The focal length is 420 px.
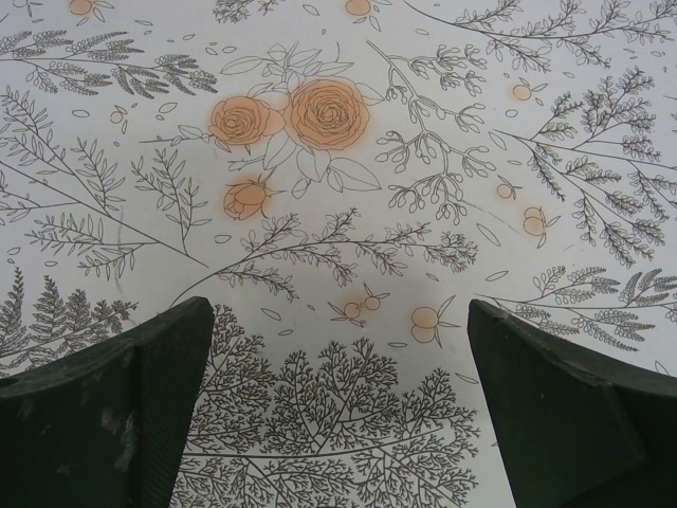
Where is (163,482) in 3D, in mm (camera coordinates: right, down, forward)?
(-46, 61, 111)

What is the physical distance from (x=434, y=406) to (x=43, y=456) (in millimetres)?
133

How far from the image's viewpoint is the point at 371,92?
0.657 ft

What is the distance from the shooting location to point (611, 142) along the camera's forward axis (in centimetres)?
19.8

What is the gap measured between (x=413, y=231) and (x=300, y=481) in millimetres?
110

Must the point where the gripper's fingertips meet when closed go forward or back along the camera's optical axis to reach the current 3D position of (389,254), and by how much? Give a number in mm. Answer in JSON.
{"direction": "forward", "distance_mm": 30}

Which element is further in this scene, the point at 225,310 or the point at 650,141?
the point at 650,141

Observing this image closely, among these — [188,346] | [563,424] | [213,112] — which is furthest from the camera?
[213,112]

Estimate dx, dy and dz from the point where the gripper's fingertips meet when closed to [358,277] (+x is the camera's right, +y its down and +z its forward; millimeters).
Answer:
(9, -9, 27)

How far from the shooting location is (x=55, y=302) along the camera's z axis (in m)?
0.17

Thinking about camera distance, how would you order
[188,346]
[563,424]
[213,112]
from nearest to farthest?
[563,424] → [188,346] → [213,112]

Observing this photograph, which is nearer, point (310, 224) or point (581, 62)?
point (310, 224)

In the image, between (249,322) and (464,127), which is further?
(464,127)

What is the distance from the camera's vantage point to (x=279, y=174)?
0.615 ft

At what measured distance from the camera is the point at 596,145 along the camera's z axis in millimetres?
197

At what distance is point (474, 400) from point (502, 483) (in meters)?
0.03

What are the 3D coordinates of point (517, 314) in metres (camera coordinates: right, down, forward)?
(0.078, 0.025, 0.175)

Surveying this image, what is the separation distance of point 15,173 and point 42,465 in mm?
165

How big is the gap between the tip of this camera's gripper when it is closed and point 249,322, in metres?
0.04

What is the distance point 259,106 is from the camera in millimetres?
196

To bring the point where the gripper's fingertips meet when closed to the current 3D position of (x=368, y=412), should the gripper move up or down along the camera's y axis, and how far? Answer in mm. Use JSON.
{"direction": "down", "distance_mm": 43}

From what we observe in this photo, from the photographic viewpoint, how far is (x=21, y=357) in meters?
0.16

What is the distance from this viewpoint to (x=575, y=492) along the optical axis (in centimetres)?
7.9

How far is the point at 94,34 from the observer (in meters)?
0.20

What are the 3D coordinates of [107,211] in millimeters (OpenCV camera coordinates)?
(-99, -19, 180)

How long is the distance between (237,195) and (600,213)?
16.5cm

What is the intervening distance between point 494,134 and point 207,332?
0.513ft
